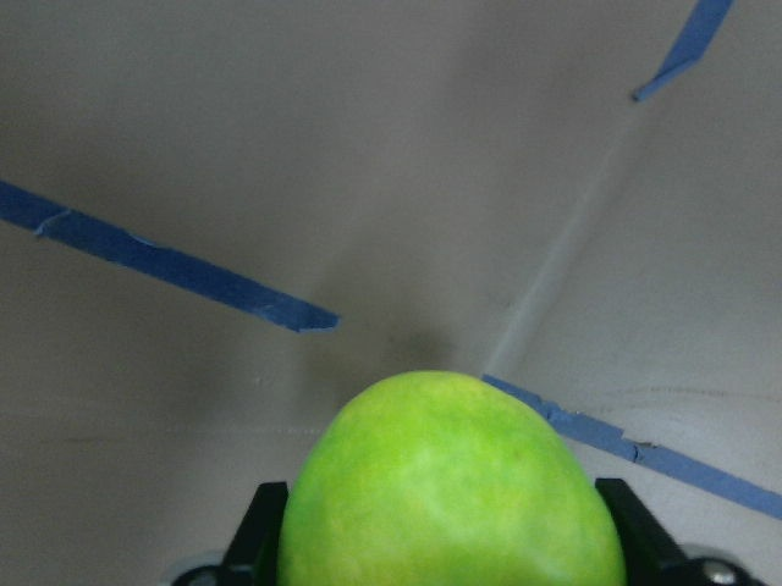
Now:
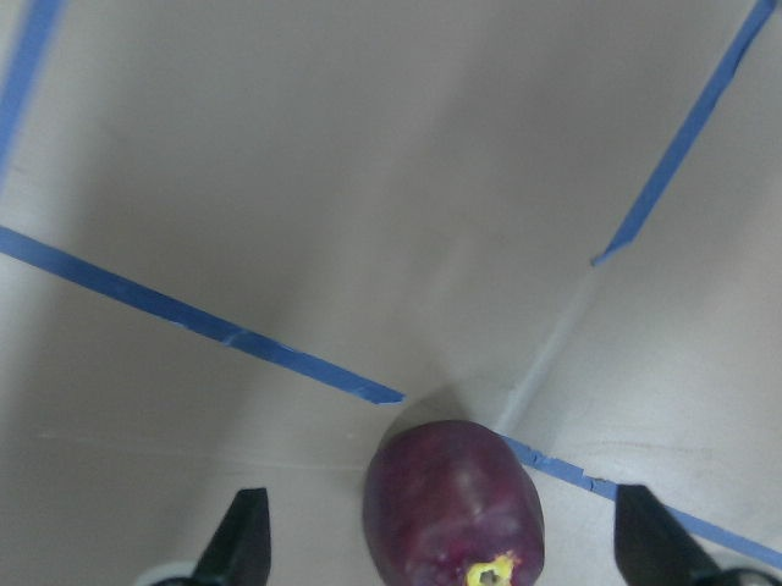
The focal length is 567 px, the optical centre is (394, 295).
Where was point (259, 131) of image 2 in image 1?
out of view
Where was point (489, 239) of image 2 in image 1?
out of view
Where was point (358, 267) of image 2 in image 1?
out of view
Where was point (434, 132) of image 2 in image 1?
out of view
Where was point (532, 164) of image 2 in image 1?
out of view
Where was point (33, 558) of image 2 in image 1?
out of view
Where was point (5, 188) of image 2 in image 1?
out of view
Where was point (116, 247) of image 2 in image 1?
out of view
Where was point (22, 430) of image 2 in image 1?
out of view
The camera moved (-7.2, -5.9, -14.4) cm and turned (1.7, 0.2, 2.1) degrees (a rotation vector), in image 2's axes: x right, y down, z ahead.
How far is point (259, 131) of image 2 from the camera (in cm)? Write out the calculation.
Match in image 1: out of view, so can't triangulate
Depth: about 25.2 cm
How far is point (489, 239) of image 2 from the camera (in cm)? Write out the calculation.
Match in image 1: out of view, so can't triangulate
Depth: about 28.3 cm
